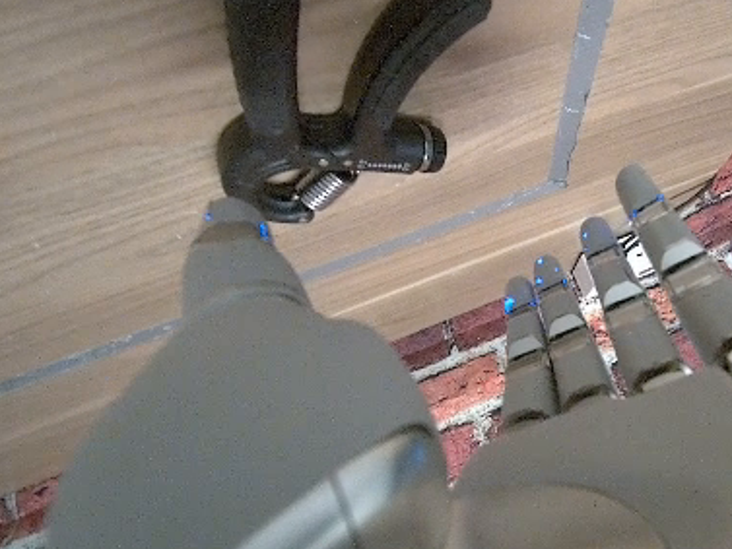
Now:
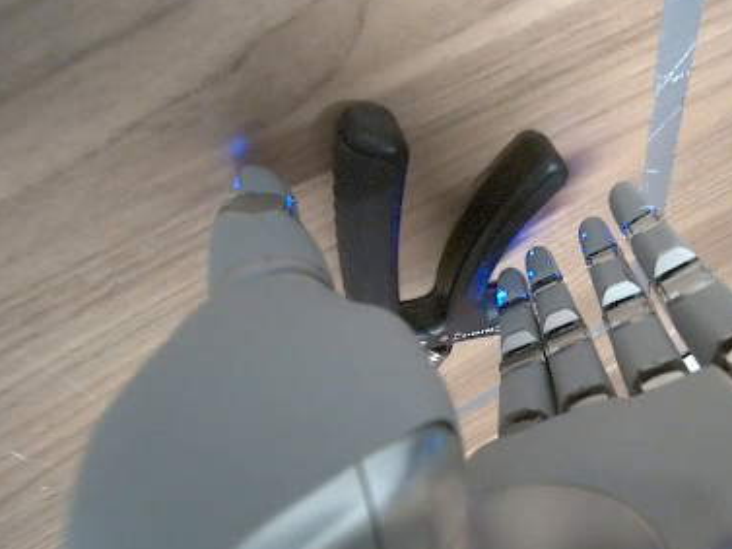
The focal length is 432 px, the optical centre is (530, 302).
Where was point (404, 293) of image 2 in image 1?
[306, 106]
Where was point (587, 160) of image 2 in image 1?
[516, 1]
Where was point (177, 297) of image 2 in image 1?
[17, 34]
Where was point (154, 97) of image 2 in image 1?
out of view
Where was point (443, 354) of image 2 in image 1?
[347, 181]
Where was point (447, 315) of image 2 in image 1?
[352, 138]
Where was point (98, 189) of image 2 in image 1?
out of view
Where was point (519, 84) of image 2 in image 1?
out of view
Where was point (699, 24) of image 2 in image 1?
out of view
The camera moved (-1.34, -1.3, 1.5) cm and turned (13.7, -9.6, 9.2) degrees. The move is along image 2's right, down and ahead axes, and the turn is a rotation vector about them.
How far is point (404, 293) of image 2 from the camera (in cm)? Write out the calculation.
Match in image 1: (306, 106)
Lens distortion: small, but non-square pixels can throw off triangulation
Estimated depth ~ 20.2 cm
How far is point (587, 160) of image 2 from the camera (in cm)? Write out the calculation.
Match in image 1: (516, 1)
Lens distortion: small, but non-square pixels can throw off triangulation
Estimated depth ~ 19.4 cm
